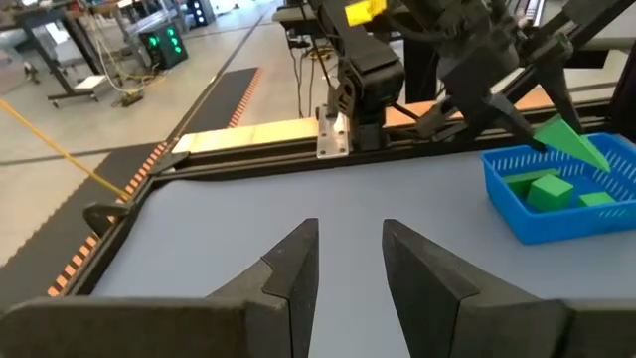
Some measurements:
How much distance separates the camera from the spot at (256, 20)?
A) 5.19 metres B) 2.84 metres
A

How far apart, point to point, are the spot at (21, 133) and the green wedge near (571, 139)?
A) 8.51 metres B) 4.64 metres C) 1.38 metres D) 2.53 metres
B

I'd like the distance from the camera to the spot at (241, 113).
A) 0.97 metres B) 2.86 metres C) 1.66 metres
B

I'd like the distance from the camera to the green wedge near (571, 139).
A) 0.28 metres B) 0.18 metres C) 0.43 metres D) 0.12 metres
A

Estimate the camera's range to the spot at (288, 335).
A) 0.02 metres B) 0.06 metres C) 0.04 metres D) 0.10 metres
B

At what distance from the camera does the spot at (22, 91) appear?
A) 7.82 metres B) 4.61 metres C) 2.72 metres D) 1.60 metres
B

